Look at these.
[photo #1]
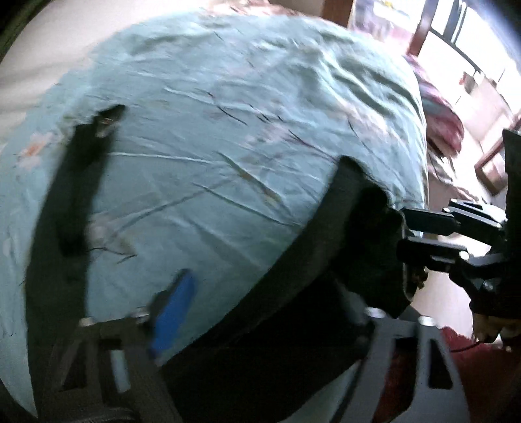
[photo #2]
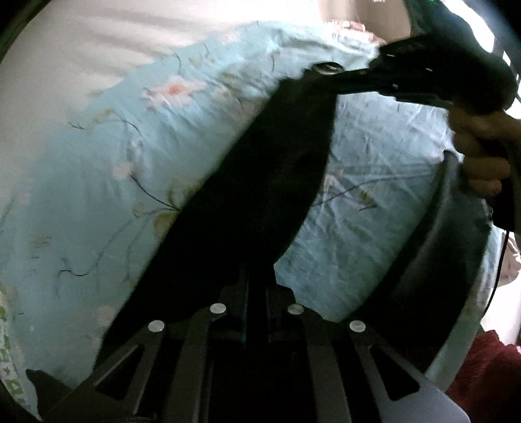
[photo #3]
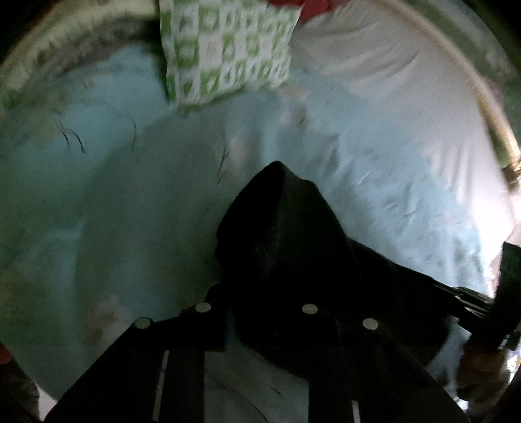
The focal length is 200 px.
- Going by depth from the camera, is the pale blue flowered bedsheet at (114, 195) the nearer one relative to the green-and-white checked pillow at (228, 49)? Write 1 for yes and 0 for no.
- 1
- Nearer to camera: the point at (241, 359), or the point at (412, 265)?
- The point at (241, 359).
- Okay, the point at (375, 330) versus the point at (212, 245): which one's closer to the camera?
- The point at (375, 330).
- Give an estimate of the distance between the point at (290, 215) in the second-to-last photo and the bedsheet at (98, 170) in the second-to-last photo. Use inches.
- Approximately 10.4 in.
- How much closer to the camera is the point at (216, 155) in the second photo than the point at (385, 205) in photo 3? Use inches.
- 3.3 in.
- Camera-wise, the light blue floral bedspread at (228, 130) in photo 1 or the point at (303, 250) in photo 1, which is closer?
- The point at (303, 250) in photo 1.
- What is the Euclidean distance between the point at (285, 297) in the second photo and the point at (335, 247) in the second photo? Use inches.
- Approximately 3.5 in.
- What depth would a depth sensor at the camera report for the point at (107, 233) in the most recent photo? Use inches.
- Approximately 4.9 in.
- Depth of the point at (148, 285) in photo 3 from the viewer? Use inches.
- Approximately 4.8 in.
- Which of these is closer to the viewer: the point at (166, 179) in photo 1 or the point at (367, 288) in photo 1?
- The point at (367, 288) in photo 1.
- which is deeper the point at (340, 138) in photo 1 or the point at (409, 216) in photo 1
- The point at (340, 138) in photo 1.
